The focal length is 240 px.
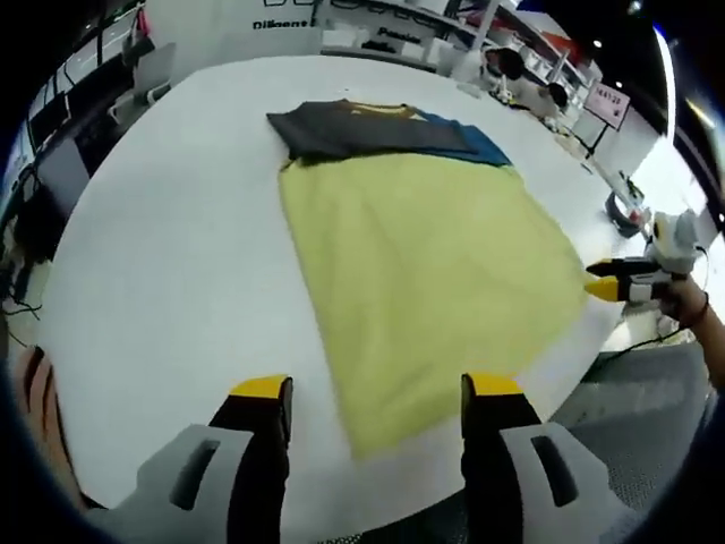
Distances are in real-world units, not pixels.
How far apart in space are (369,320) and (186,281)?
0.13 metres

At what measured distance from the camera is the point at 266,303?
0.458 ft

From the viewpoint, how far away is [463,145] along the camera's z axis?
1.041 ft

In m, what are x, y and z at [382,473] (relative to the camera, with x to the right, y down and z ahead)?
(0.008, 0.112, 0.099)

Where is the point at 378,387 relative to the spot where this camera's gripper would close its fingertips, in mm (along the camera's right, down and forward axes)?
(9, 15, 2)

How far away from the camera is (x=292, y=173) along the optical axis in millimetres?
204

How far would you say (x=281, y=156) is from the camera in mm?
219

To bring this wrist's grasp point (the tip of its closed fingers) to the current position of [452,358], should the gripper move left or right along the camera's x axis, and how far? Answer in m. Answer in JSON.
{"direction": "right", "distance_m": 0.057}

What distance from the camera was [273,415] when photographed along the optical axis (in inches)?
2.76

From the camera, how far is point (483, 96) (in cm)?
78.8

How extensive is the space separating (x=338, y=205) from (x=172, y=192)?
0.565ft

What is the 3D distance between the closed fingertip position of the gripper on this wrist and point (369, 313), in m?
0.04

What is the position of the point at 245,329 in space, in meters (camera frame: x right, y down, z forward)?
(-0.074, 0.034, 0.128)

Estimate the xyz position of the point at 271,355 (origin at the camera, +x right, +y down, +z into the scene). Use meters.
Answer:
(-0.055, 0.047, 0.124)

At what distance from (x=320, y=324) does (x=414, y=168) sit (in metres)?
0.20

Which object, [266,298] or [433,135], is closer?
[266,298]

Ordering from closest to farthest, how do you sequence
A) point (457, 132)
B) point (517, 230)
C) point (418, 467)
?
point (418, 467), point (517, 230), point (457, 132)

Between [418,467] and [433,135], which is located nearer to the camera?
[418,467]

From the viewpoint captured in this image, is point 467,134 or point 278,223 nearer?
point 278,223

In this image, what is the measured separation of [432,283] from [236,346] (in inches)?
5.39

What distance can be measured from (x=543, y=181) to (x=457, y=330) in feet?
1.38

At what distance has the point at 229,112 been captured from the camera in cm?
26.9

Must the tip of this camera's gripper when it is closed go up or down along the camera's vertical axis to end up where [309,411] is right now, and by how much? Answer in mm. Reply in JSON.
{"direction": "down", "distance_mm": 25}

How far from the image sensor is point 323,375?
124 millimetres

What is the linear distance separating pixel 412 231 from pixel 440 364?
10.5 cm

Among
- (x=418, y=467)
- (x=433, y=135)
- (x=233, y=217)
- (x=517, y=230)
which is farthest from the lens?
(x=433, y=135)

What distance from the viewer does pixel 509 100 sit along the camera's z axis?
0.82m
